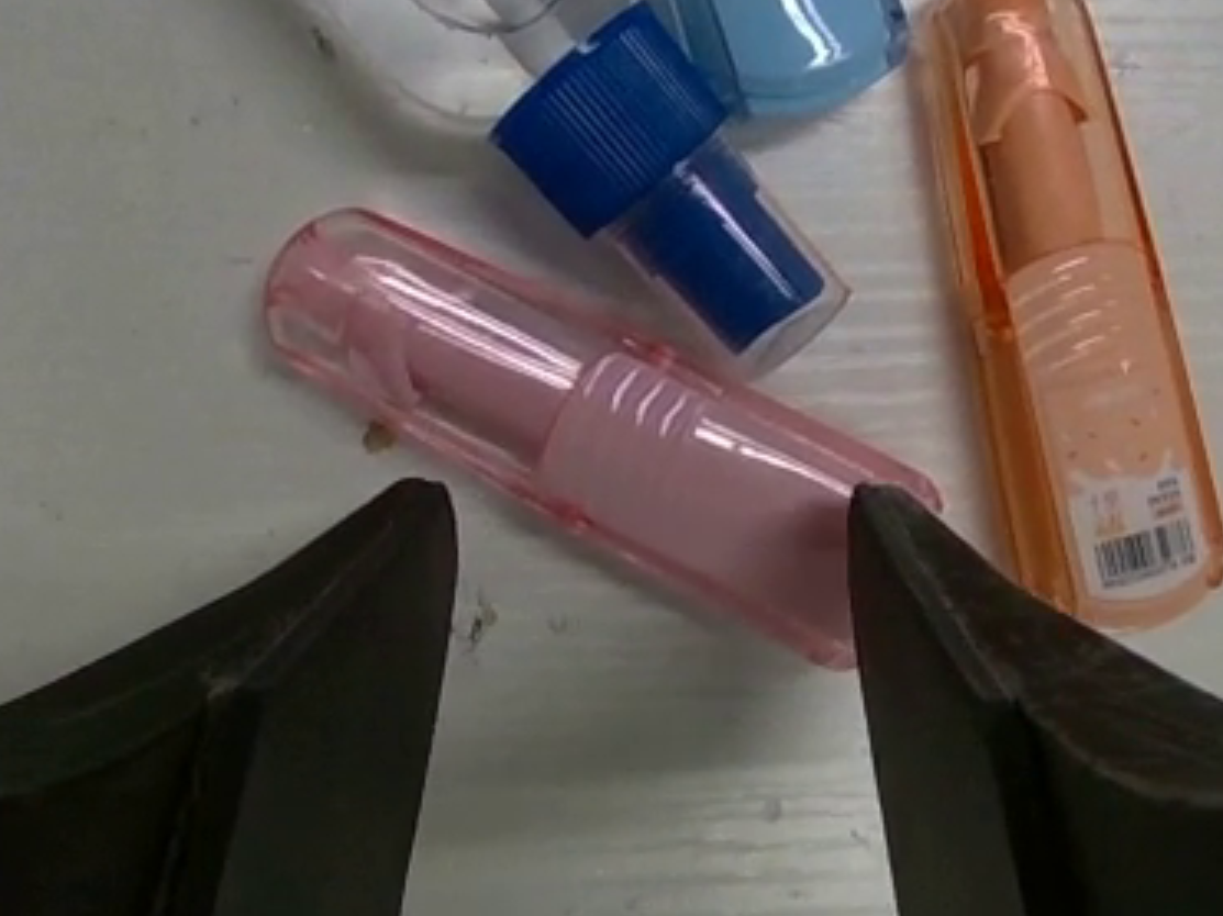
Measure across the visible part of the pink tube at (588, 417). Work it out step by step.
Physical size ≈ 2.3 cm
Opposite edges: (540, 508), (632, 336)
Apparent size = √((632 - 540)² + (508 - 336)²) = 195 px
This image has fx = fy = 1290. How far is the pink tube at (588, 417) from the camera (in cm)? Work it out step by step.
Depth = focal length × physical size / apparent size = 1290 × 2.3 / 195 = 15.2 cm
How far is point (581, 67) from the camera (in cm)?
13.5
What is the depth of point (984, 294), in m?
0.163
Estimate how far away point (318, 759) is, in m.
0.097
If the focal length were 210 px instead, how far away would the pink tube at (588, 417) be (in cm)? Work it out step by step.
Depth = focal length × physical size / apparent size = 210 × 2.3 / 195 = 2.5 cm
